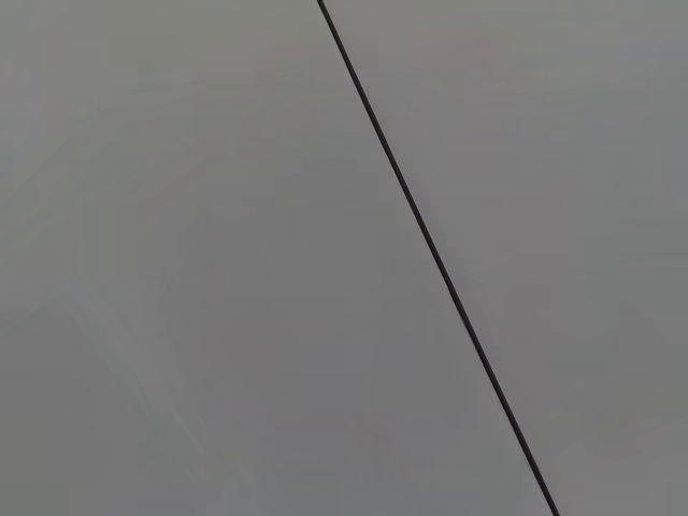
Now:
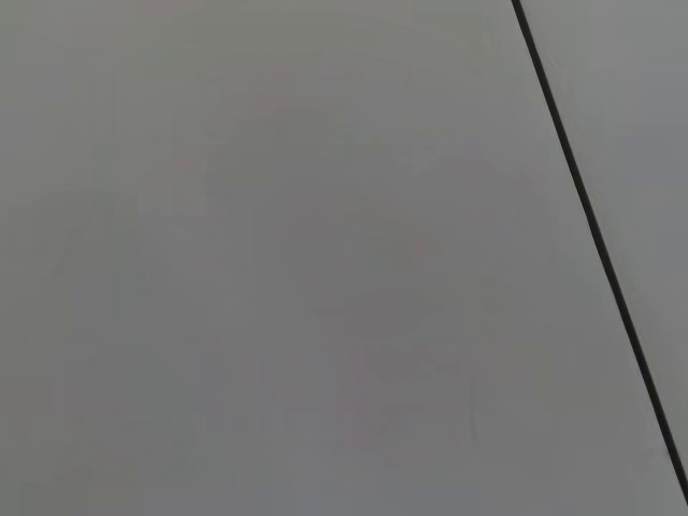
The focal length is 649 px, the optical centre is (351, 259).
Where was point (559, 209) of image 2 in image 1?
[427, 281]
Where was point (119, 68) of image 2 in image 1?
[60, 195]
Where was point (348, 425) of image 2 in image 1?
[278, 477]
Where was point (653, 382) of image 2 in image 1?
[511, 409]
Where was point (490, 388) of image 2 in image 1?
[390, 430]
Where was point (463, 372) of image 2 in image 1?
[368, 419]
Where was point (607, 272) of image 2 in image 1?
[468, 327]
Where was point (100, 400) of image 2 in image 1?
[55, 485]
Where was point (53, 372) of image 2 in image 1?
[10, 464]
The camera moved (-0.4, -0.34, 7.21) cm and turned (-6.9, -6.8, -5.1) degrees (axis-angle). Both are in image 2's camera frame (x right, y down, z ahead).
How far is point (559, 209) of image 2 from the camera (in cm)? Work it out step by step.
Same point in image 1: (427, 281)
Lens distortion: small
Corrected for the turn = (427, 281) rotated by (6.9, 6.8, 5.1) degrees = (508, 213)
Parallax in x = 508 - 559 = -51 px
Pixels from centre = 508 - 351 = 157 px
Depth = (focal length * move right - pixels from centre * move ahead) / parallax = (649 * (-0.4) - 157 * 7.21) / (-51) = (-259.6 - 1131.97) / (-51) = -1391.57 / (-51) = 27.3 cm
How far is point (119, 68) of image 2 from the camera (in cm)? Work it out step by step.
Same point in image 1: (60, 195)
Lens distortion: small
Corrected for the turn = (60, 195) rotated by (6.9, 6.8, 5.1) degrees = (153, 97)
Parallax in x = 153 - 119 = 34 px
Pixels from centre = 153 - 351 = -198 px
Depth = (focal length * move right - pixels from centre * move ahead) / parallax = (649 * (-0.4) - (-198) * 7.21) / 34 = (-259.6 - (-1427.58)) / 34 = 1167.98 / 34 = 34.4 cm
